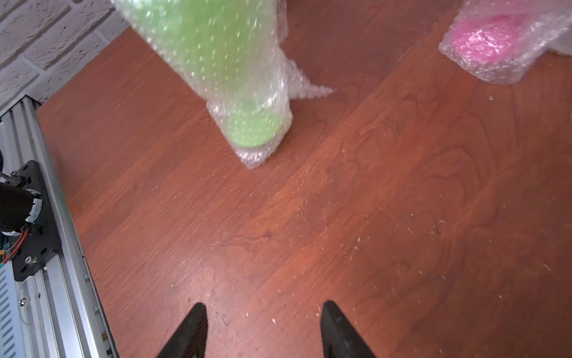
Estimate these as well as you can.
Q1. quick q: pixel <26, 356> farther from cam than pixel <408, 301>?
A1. yes

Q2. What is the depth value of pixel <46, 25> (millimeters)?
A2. 443

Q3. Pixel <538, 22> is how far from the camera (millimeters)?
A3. 232

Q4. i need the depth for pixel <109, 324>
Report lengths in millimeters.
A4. 248

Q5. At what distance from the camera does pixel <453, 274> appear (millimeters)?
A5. 204

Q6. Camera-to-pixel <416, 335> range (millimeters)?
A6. 194

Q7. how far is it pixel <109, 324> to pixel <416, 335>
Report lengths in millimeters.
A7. 319

